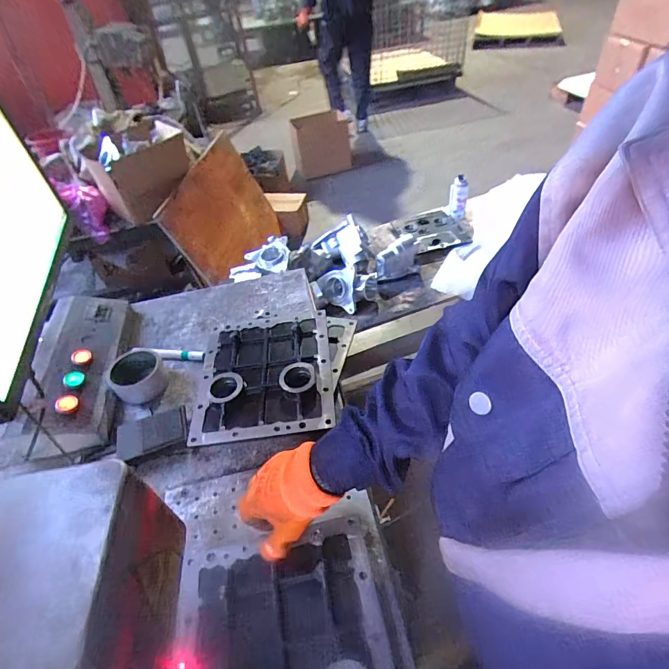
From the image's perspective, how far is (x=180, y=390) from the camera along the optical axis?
26.71 inches

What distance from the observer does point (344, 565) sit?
453 millimetres

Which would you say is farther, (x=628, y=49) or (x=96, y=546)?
(x=628, y=49)

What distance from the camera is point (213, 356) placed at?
26.81 inches

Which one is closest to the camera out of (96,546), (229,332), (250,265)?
(96,546)

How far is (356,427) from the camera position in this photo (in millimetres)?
399

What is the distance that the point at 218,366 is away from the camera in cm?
65.8

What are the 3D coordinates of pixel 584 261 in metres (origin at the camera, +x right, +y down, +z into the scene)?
(0.119, -0.035, 0.193)

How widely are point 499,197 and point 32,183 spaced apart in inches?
52.44

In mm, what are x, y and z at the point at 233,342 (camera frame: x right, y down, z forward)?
(-174, 14, 695)

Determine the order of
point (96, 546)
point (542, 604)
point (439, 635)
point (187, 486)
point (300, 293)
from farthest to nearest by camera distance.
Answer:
point (439, 635)
point (300, 293)
point (187, 486)
point (96, 546)
point (542, 604)

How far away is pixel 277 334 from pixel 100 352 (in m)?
0.322

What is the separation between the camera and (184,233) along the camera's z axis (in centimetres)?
167.8

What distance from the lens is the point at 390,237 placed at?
1.447 metres

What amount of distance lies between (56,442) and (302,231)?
224.3 cm

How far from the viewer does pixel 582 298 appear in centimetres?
19.5

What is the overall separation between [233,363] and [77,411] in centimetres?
24.5

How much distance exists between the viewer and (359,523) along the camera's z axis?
19.15 inches

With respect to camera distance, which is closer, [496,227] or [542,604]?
[542,604]

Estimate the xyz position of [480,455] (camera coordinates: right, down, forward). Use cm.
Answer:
(8.7, 7.2, 24.0)

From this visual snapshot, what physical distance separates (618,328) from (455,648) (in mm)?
1020

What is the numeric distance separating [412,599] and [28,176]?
3.755 ft
